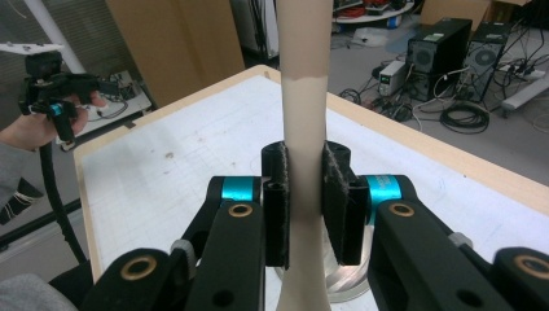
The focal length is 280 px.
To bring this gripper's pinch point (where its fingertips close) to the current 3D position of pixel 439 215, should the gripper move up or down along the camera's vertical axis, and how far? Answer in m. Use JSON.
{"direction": "down", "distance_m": 0.075}

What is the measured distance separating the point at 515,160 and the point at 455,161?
1.11 metres

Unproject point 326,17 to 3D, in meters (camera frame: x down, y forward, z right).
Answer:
(-0.039, 0.079, 0.015)

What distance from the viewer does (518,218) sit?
0.35 m

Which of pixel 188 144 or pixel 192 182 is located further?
pixel 188 144

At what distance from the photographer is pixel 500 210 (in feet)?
1.20

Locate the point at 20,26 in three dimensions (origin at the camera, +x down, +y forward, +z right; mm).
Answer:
(-911, 1988, -1802)

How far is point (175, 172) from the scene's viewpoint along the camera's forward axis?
0.54 m

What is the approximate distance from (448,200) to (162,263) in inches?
16.96

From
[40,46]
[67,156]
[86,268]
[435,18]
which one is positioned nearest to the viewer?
[40,46]

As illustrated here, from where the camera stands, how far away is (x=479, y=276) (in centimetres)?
4.6

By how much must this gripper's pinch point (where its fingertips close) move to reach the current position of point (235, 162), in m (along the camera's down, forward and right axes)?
(0.008, 0.424, -0.083)

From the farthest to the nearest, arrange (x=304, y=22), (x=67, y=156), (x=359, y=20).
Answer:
(x=359, y=20), (x=67, y=156), (x=304, y=22)

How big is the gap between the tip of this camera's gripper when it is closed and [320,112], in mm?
32

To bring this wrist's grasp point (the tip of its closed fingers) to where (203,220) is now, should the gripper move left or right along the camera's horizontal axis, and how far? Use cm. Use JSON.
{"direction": "left", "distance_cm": 2.7}

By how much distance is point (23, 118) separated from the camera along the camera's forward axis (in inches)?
16.90

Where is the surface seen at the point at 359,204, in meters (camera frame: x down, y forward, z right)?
(0.013, 0.074, 0.022)

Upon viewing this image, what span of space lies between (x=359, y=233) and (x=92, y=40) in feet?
9.09

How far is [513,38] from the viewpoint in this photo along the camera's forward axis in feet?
6.58

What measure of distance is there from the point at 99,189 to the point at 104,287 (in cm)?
59.5

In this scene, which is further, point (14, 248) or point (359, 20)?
point (359, 20)

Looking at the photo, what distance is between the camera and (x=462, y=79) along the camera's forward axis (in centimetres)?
152.8

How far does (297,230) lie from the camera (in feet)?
0.33

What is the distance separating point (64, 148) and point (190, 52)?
1.11m

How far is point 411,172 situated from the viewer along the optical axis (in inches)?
17.30

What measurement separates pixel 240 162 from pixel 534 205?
43.9 cm

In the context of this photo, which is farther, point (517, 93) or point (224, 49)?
point (224, 49)
